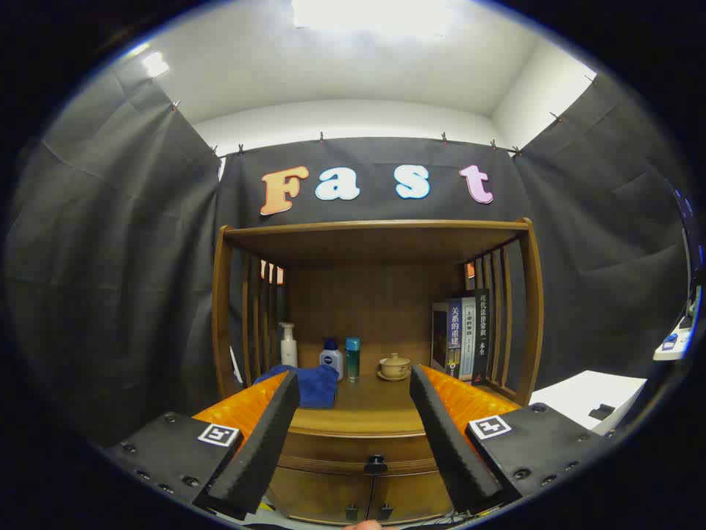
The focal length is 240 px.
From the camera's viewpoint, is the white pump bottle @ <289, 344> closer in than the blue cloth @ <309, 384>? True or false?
false
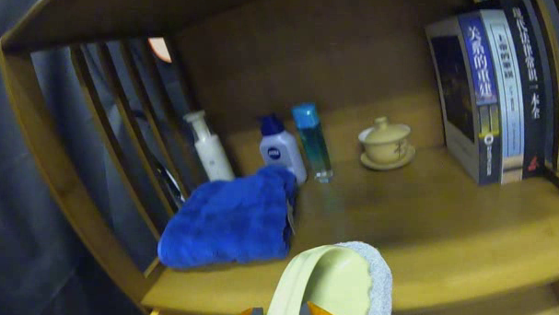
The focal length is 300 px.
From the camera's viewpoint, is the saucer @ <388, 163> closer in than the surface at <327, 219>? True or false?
false
